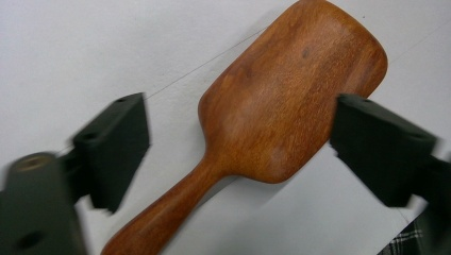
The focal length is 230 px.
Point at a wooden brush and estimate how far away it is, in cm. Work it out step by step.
Pixel: (287, 100)
Edges: (199, 106), (275, 183)
Size in pixels = √((275 − 199)² + (183 − 106)²) = 108 px
Physical size ≈ 7.3 cm
Depth = focal length × physical size / size in pixels = 230 × 7.3 / 108 = 15.5 cm
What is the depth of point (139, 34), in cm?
19.9
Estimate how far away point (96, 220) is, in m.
0.17
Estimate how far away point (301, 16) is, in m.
0.16
